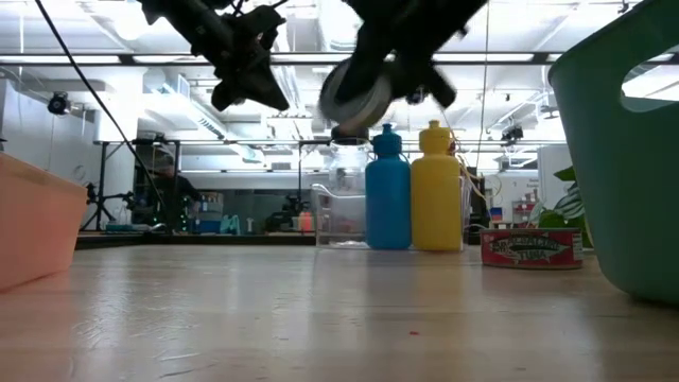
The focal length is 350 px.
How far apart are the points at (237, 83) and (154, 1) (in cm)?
13.5
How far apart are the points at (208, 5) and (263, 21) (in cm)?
10.5
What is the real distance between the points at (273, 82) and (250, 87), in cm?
3.3
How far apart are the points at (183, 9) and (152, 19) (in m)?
0.052
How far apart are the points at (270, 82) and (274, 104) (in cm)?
3.0
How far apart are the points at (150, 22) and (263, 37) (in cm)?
14.7
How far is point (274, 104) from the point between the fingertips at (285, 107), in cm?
1.8
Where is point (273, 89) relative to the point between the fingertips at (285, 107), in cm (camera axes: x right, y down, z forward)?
-1.5, -2.1, -1.6
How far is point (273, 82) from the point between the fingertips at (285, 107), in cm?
3.9
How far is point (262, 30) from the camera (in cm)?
40.1
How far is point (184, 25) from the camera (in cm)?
44.7
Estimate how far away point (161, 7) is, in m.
0.444
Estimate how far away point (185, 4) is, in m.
0.438
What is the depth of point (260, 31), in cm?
39.9
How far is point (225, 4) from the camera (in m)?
0.483
